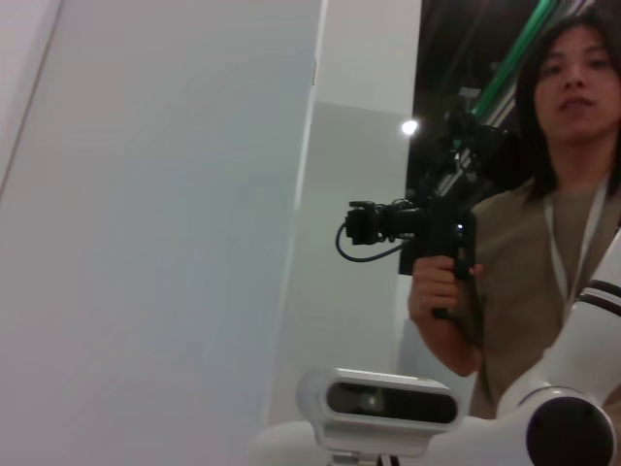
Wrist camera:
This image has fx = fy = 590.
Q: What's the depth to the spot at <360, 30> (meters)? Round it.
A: The spot at <360, 30> sits about 2.02m away.
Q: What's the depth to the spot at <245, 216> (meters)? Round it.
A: The spot at <245, 216> sits about 0.76m away.
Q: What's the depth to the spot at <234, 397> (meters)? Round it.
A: The spot at <234, 397> sits about 0.70m away.
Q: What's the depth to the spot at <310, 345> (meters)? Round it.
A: The spot at <310, 345> sits about 1.69m away.
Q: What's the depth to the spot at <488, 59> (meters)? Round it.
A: The spot at <488, 59> sits about 4.45m away.
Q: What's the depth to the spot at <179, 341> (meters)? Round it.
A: The spot at <179, 341> sits about 0.72m away.
